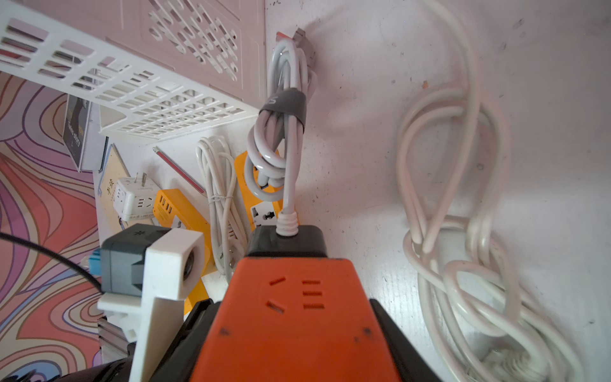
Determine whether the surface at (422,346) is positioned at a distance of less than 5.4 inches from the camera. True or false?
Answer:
false
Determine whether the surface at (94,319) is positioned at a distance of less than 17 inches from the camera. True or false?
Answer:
false
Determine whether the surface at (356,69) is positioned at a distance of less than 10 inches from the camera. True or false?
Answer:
true
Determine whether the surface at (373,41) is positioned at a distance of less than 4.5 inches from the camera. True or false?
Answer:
false
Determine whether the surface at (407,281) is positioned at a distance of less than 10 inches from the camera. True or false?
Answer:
true
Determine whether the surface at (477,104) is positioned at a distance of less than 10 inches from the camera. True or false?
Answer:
true
